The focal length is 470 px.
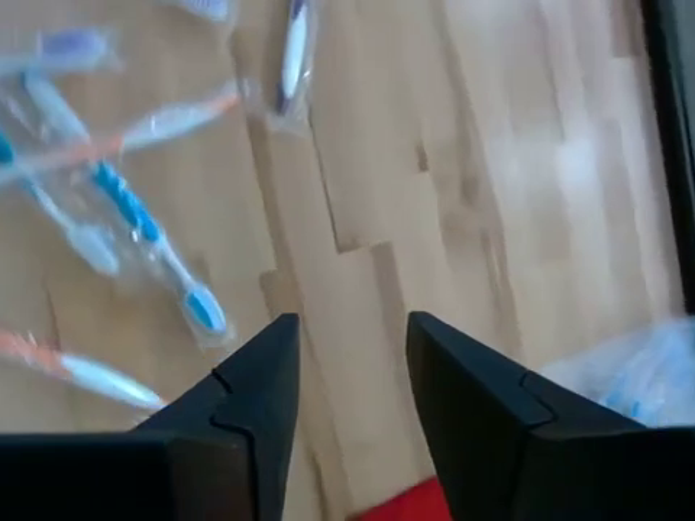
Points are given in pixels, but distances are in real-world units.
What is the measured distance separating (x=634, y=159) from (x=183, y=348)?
43.4cm

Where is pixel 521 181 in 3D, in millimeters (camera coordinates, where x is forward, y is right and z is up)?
(395, 143, 65)

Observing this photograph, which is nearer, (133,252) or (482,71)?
(133,252)

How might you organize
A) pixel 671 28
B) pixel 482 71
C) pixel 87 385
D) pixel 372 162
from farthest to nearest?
pixel 671 28 > pixel 482 71 > pixel 372 162 > pixel 87 385

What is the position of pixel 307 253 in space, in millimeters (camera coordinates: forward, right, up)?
(314, -27, 4)

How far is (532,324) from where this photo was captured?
399 millimetres

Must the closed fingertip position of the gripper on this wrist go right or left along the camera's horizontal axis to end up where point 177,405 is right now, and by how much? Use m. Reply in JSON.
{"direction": "left", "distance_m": 0.027}

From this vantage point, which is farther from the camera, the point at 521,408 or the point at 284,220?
the point at 284,220

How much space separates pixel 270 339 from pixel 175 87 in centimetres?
24.0

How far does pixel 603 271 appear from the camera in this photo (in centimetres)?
43.5

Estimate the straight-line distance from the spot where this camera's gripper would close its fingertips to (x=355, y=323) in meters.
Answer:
0.221

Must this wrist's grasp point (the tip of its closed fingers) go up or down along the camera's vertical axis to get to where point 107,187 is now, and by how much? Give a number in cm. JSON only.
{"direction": "up", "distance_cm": 5.9}

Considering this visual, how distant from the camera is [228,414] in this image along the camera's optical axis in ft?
0.201

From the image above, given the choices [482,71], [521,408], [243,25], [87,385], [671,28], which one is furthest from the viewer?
[671,28]

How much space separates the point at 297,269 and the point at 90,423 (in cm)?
15.1

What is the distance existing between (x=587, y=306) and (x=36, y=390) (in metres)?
0.421

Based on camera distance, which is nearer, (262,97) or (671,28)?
(262,97)

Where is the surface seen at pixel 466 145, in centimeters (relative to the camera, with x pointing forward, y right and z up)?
(37.1, 9.2, 9.0)

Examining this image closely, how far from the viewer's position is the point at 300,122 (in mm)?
312

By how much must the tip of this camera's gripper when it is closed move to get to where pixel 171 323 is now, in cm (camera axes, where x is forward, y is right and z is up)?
(16.7, -10.9, -2.0)

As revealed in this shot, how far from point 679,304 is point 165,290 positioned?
0.481 metres

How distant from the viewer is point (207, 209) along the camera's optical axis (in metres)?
0.286

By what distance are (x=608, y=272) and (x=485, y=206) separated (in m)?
0.150

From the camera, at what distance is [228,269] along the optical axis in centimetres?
29.1

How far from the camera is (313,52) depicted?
316 mm

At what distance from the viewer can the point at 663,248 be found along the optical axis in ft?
1.544

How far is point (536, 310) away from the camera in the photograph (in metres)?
0.400
